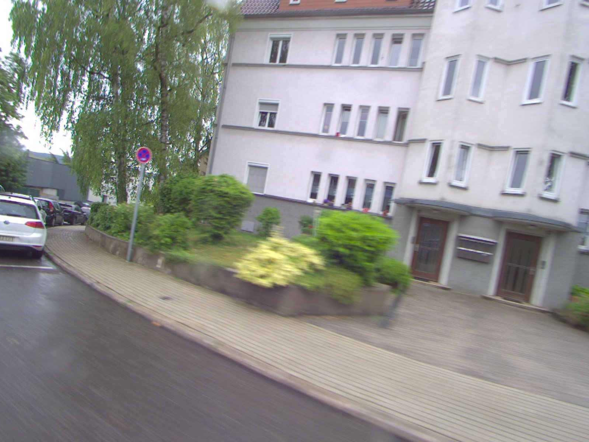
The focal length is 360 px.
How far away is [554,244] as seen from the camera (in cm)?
1183

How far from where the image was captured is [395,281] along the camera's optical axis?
32.7ft

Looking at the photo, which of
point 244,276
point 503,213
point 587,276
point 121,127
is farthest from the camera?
point 121,127

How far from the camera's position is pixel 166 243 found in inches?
366

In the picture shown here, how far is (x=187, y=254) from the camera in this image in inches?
331

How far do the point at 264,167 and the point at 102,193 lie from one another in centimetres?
895

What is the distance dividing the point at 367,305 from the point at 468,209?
7211 mm

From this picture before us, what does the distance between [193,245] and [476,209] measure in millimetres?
9409

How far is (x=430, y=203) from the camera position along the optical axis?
12108 millimetres

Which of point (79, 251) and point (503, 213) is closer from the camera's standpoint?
point (79, 251)

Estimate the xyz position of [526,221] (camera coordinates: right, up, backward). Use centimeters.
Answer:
(706, -1, -1123)

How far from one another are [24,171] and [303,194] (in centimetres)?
3919

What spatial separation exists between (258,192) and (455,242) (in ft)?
28.9

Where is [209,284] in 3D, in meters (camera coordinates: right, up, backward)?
(-1.74, -1.24, -7.34)

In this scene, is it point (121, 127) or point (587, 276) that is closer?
point (587, 276)

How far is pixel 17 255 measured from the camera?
917 centimetres

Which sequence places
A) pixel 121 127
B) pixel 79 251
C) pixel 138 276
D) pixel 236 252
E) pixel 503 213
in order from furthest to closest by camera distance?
pixel 121 127, pixel 503 213, pixel 79 251, pixel 236 252, pixel 138 276

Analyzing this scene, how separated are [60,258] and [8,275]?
1.16 metres

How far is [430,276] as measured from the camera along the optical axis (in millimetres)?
13352

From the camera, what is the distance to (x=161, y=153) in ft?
53.3

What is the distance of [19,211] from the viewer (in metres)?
8.52

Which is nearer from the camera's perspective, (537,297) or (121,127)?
(537,297)

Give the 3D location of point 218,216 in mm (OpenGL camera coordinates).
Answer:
(-2009, 120, -9508)
